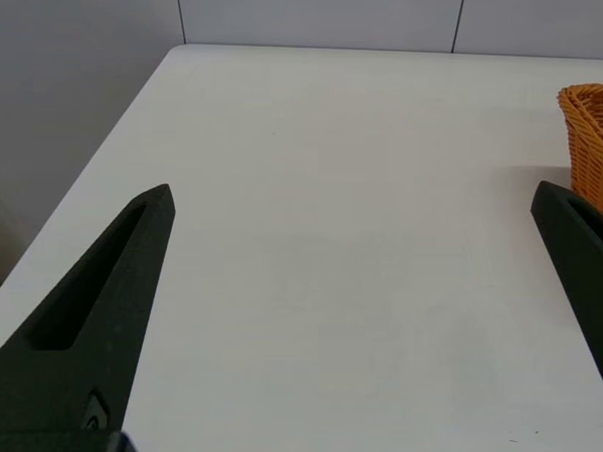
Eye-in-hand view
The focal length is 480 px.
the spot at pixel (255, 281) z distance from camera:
14.3 in
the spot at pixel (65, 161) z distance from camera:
34.3 in
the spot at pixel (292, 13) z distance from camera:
26.6 in
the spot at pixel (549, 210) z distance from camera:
4.4 in
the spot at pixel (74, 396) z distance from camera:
2.8 in
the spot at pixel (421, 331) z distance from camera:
13.0 in
